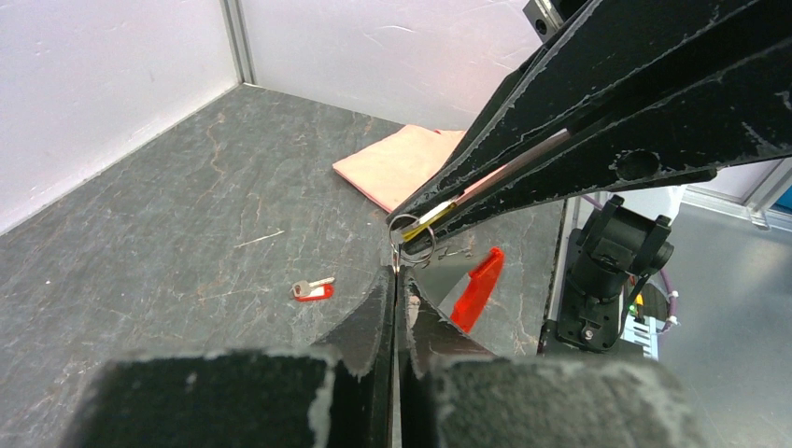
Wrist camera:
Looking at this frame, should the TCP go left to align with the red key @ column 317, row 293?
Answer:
Yes
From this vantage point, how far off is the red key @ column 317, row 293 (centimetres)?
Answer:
50.1
